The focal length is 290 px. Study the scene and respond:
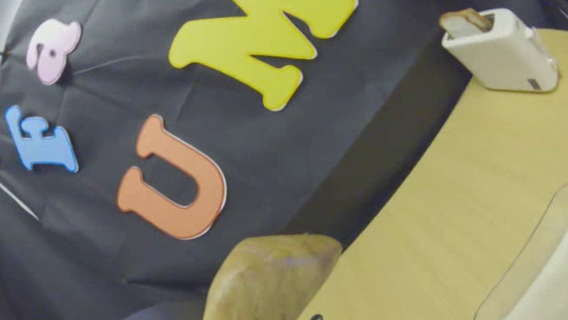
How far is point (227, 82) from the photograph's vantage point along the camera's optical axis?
0.608 m

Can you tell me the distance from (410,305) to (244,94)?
0.574 metres

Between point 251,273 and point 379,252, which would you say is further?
point 379,252

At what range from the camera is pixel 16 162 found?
689mm

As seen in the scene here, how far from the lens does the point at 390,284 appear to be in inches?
19.24

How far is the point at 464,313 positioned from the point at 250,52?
2.154ft

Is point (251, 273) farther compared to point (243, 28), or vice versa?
point (243, 28)

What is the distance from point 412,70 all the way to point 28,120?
108.5 cm

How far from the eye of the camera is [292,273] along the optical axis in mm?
76

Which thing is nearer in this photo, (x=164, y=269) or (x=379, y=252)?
(x=379, y=252)

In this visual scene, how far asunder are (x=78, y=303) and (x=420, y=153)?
110.1 cm

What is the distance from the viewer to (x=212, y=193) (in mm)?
683

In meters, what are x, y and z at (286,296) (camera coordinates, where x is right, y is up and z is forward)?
(0.002, -0.044, 0.074)

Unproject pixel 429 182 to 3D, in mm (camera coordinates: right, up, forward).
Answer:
(333, -34, 597)

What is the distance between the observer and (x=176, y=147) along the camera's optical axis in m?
0.660

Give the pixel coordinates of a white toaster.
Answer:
[500, 54]

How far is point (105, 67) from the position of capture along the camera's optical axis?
60.3 cm

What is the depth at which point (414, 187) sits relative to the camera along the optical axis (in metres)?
0.636
